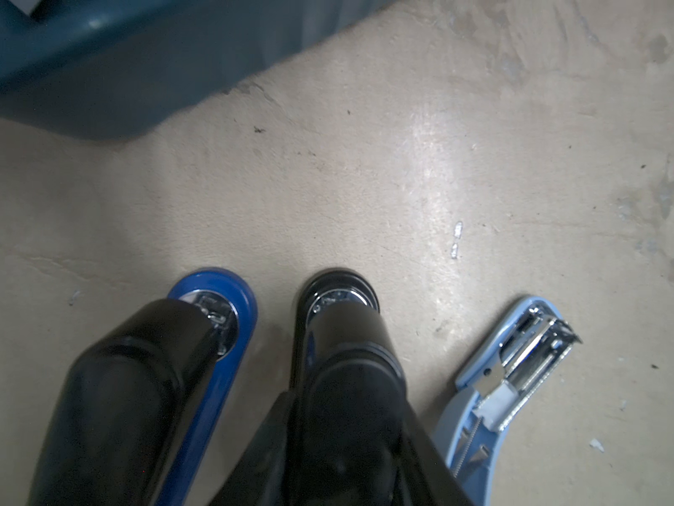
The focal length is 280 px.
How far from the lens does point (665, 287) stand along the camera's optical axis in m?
0.147

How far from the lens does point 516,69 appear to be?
0.131 meters

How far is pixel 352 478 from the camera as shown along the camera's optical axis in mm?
70

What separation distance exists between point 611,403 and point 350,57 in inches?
8.20

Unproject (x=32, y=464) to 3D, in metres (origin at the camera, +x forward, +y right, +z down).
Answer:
(0.123, -0.127, 0.083)

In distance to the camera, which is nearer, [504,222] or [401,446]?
[401,446]

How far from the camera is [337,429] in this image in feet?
0.226

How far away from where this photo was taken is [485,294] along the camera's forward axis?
0.137 m

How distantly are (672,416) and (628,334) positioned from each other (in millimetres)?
51

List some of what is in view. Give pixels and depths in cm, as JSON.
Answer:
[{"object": "black stapler", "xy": [337, 285], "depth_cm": 12.1}, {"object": "blue stapler", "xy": [242, 316], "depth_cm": 11.9}, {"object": "light-blue stapler", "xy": [517, 367], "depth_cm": 12.6}]

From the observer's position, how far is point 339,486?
0.070m

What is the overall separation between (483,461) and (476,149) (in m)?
0.128

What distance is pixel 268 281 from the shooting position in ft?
0.415

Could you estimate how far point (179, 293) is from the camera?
11.7 cm

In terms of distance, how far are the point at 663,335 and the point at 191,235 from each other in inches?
9.48

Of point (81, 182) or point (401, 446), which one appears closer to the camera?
point (401, 446)

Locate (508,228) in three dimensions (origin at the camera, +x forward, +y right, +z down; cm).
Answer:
(13.6, 8.3, -1.1)

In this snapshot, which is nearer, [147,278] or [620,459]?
[147,278]
